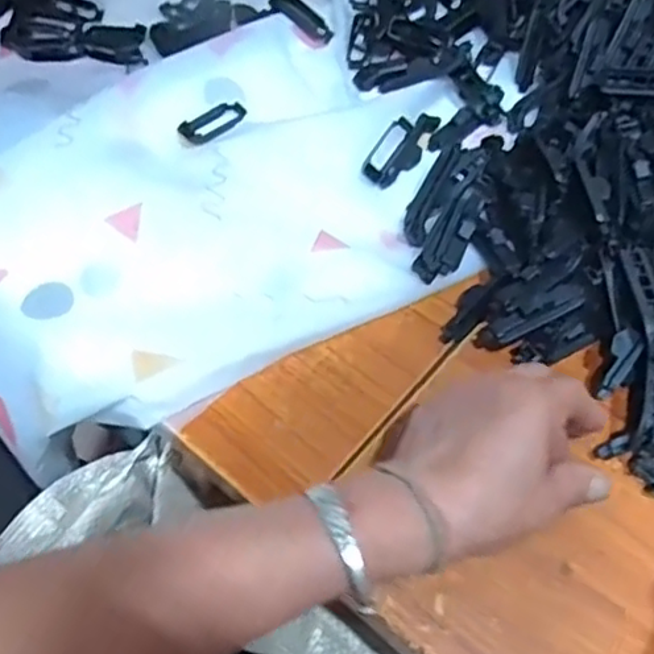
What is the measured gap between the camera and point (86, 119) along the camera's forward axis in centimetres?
49.9

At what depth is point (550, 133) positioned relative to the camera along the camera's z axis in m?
0.51

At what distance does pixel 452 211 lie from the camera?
1.580 feet

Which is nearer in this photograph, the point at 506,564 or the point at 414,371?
the point at 506,564

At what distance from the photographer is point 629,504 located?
15.98 inches

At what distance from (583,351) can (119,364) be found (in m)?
0.28

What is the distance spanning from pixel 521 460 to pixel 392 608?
110mm

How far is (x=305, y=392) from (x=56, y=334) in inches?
6.15

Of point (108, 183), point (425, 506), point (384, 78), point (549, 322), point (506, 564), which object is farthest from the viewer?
point (384, 78)

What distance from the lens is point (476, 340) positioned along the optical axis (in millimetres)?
458

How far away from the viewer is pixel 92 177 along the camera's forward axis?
1.575 ft

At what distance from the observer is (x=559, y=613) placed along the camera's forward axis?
0.38m

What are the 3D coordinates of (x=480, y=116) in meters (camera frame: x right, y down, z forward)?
(0.114, -0.156, 0.546)

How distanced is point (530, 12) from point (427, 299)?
0.26m

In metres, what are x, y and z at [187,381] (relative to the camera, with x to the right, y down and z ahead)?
(-0.081, 0.032, 0.431)

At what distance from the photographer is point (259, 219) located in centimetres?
47.6

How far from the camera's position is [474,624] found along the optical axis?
0.38 m

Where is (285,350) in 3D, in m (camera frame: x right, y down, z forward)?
(-0.026, 0.014, 0.452)

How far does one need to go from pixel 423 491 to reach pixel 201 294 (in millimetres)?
200

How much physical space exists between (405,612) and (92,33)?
50.1 centimetres

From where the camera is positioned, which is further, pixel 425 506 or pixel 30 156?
pixel 30 156

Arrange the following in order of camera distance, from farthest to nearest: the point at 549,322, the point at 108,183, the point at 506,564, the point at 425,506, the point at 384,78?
the point at 384,78
the point at 108,183
the point at 549,322
the point at 506,564
the point at 425,506
